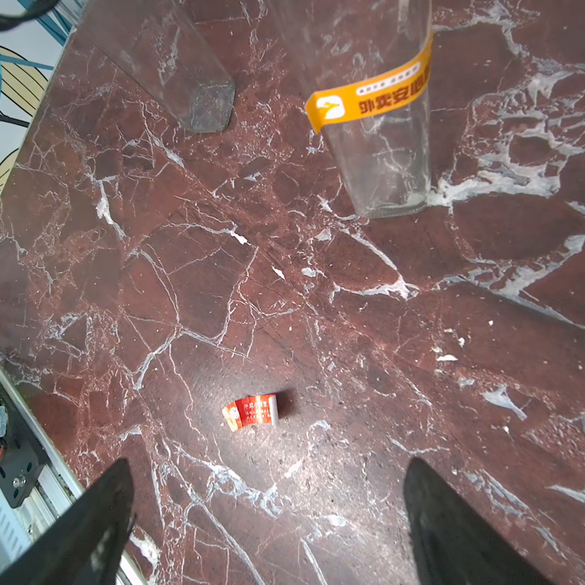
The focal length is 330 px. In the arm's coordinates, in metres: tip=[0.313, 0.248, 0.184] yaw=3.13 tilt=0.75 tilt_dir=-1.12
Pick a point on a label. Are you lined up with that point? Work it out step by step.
Label: at (366, 98)
Where the gripper would land if lowered vertically: (354, 404)
Offset right in the image ≈ 0.030 m
Offset up in the image ≈ 0.135 m
Image right, in the arm's axes = (cos(yaw), sin(yaw)) = (cos(3.13), sin(3.13)) = (-1.000, 0.012)
Image up, in the arm's axes = (-sin(yaw), cos(yaw)) = (-0.012, -1.000)
Move = offset right × image right + offset up × image up = 0.030 × (-1.000, 0.012) + 0.135 × (-0.012, -1.000) = (-0.032, -0.135) m
New position = tip + move = (0.313, 0.248) + (-0.032, -0.135) = (0.281, 0.113) m
Length of the move = √((-0.032)² + (-0.135)²) = 0.139 m
Lined up (within 0.02 m)? 0.139 ≥ 0.02, so no
